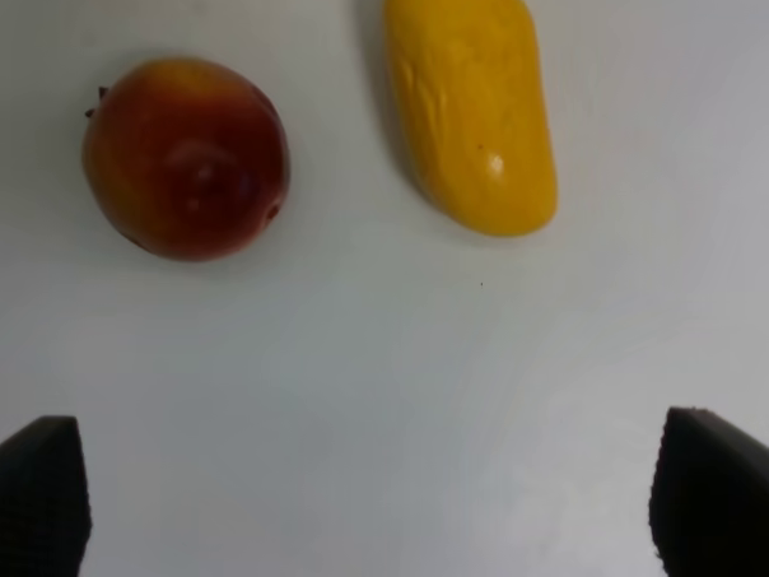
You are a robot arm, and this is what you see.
What's the straight-line gap from fingertip to the pomegranate? Approx. 7.4in.
